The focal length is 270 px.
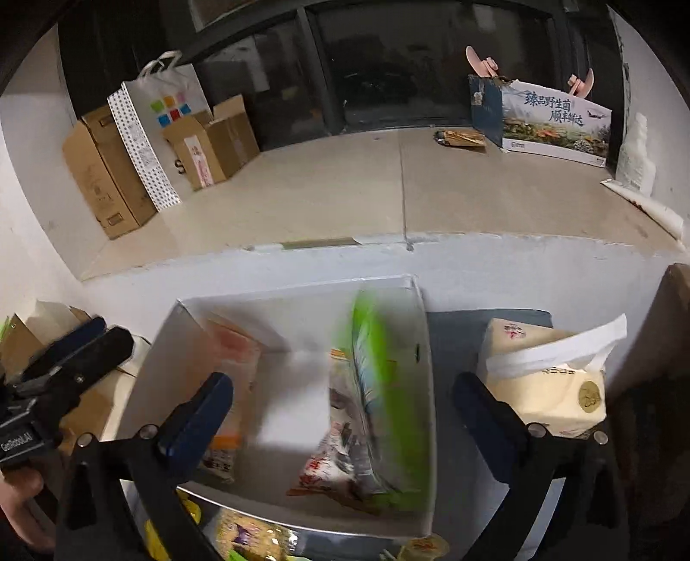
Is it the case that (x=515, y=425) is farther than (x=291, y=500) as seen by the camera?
No

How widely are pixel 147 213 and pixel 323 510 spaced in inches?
31.08

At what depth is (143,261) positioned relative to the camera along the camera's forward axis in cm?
39.9

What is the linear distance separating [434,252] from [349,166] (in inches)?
10.54

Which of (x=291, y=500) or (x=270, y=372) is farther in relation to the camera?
(x=270, y=372)

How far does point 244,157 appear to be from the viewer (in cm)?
64.2

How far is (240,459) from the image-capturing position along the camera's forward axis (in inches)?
9.71

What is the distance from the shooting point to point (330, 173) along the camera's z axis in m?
0.435

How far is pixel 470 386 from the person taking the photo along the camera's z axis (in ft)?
0.298

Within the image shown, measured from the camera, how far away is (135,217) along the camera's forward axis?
543mm

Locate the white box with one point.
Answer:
(425,358)

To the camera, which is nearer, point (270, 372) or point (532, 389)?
point (532, 389)

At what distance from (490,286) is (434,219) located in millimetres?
106

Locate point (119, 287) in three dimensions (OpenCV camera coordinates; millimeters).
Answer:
(-516, -26, 462)

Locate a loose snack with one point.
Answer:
(246, 535)

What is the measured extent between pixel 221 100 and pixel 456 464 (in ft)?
3.393

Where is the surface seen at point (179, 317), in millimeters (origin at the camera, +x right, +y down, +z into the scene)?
(-204, 24, 291)

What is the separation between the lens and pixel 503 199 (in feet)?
0.910

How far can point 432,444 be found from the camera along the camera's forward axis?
135 millimetres
